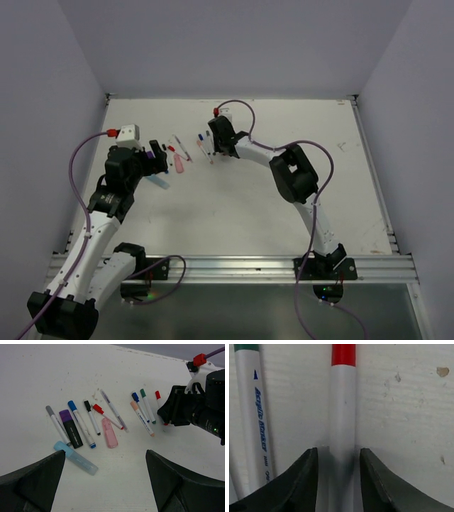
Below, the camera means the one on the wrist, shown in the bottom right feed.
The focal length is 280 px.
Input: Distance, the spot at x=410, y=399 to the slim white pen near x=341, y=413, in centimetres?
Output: 3.8 centimetres
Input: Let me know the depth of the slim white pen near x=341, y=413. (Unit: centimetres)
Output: 14.9 centimetres
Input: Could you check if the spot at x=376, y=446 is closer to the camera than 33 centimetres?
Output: Yes
